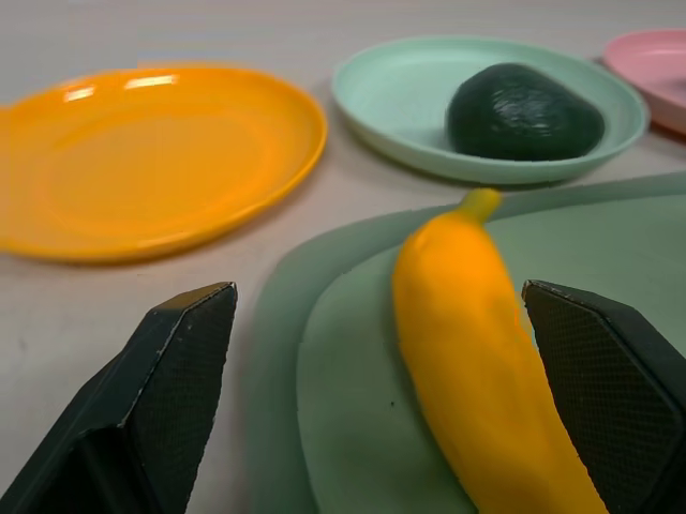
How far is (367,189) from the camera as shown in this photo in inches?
9.20

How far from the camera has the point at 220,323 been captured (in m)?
0.091

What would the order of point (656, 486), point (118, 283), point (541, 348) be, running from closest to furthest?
point (656, 486) → point (541, 348) → point (118, 283)

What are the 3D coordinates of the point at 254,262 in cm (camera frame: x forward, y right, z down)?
(19.1, -4.0, 0.2)

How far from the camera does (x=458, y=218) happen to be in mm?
153

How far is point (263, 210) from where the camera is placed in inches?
7.76

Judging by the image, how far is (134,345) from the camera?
0.068 m

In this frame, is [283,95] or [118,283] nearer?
[118,283]

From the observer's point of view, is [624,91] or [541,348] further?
[624,91]

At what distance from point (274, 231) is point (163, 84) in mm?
178

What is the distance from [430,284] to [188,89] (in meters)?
0.259

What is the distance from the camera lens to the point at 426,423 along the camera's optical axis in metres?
0.129

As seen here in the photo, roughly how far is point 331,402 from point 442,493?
4.0 centimetres

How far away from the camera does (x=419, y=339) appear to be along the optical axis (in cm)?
12.6

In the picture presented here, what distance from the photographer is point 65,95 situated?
283mm

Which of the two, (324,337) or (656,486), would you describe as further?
(324,337)

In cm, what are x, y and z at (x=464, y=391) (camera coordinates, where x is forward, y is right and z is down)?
(11.2, 3.2, 3.5)

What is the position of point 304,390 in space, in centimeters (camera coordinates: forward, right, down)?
(13.6, -1.2, 4.2)

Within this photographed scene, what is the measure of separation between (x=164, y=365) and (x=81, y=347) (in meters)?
0.116

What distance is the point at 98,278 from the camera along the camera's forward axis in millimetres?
183

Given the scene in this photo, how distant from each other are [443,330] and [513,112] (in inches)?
5.72

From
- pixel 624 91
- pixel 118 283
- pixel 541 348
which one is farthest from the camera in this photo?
pixel 624 91

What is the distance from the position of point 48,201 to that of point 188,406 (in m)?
0.202
